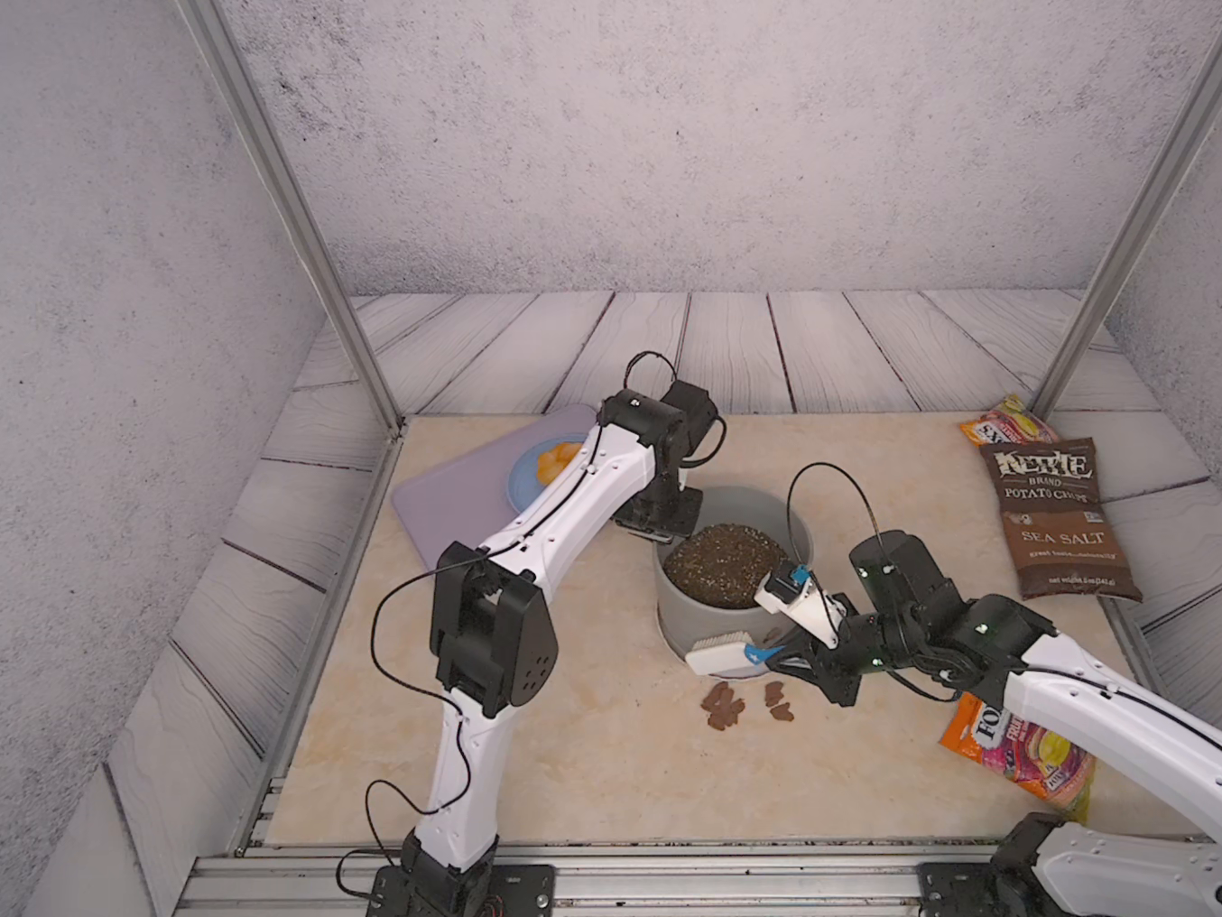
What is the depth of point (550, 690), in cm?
59.2
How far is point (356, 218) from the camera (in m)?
0.987
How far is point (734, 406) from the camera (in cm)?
125.8
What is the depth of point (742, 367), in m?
1.189
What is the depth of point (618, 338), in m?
1.142
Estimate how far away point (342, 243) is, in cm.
100.9
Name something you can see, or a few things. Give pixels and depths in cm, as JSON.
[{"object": "pink yellow Fox's candy bag", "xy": [1041, 763], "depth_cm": 81.7}, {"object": "orange Fox's candy bag", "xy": [1012, 424], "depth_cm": 117.7}, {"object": "brown Kettle chips bag", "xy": [1059, 538], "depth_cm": 103.4}, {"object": "aluminium base rail", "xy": [954, 897], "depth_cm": 74.3}]
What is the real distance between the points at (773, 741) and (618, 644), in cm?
24.4
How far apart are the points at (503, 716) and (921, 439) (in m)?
0.898
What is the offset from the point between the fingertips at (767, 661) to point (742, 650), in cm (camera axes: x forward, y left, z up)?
2.0, 2.6, 0.6
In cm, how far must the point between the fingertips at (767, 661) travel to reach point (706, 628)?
8.6
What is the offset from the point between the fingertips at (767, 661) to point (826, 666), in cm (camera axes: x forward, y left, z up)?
-9.7, -4.4, 2.2
